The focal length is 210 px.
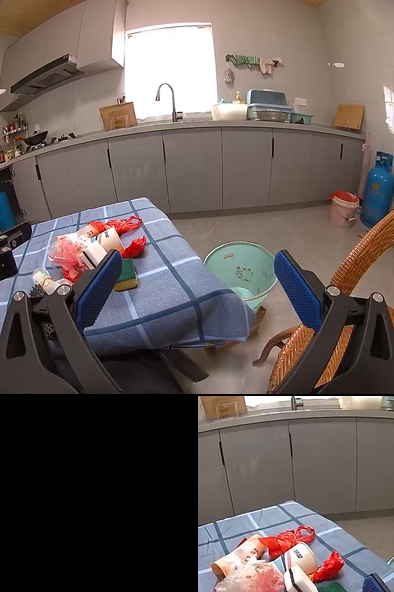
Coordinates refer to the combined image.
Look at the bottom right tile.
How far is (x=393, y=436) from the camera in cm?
130.4

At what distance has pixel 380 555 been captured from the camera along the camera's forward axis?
1.154 metres

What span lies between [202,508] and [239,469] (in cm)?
40.4

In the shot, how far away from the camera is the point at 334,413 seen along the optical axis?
123.1 cm

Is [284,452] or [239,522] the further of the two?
[284,452]

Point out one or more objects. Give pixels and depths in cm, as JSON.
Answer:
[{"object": "white eraser sponge", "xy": [302, 588], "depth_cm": 27.2}, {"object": "pink-printed plastic bag", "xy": [251, 584], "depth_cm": 26.7}]

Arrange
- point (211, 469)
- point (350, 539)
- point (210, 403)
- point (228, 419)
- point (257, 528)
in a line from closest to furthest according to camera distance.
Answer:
point (350, 539) < point (257, 528) < point (228, 419) < point (211, 469) < point (210, 403)

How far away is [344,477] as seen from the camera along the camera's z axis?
1.399 metres

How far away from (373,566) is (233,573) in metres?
0.276

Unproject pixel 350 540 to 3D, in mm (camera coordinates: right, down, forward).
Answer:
(132, 108, 495)

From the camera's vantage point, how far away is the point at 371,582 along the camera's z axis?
0.100 metres

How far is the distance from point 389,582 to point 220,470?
1220mm

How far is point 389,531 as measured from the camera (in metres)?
1.364

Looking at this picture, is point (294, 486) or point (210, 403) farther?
point (210, 403)

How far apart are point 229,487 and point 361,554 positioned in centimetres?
111.1

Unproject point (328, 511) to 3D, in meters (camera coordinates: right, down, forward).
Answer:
(0.226, 0.118, 1.489)

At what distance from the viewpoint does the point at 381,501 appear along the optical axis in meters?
1.481

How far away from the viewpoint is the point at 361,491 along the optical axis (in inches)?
56.89
